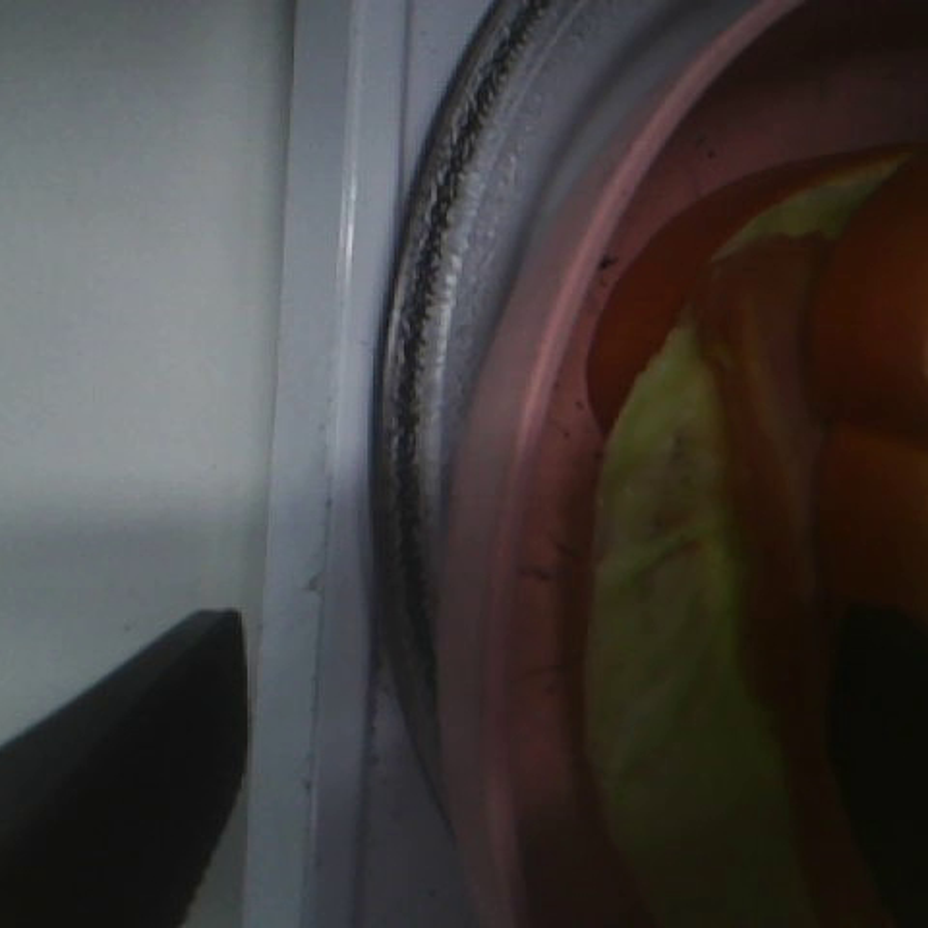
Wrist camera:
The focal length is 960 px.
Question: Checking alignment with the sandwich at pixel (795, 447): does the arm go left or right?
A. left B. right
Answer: B

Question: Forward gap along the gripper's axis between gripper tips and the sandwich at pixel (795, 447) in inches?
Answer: 1.2 inches

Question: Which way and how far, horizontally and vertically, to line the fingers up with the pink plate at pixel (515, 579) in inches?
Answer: 0.1 inches left; 0.6 inches up

